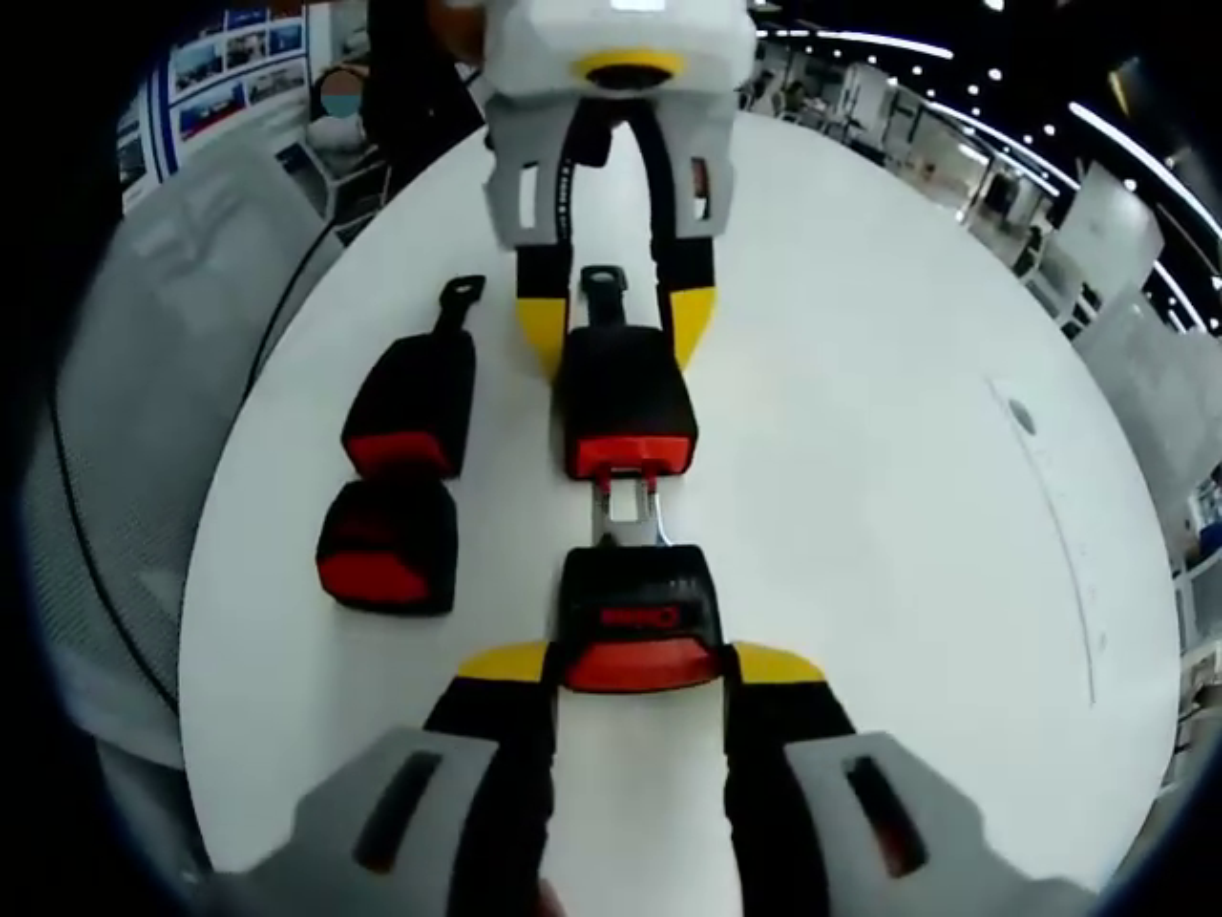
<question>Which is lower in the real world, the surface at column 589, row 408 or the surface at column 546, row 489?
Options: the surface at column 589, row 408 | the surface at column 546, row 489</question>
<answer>the surface at column 546, row 489</answer>
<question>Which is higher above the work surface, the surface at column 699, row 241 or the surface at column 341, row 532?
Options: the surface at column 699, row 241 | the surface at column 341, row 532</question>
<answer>the surface at column 699, row 241</answer>
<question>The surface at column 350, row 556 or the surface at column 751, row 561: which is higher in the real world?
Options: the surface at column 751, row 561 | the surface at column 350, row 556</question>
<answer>the surface at column 350, row 556</answer>
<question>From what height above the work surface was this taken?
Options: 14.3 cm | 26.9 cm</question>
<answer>14.3 cm</answer>
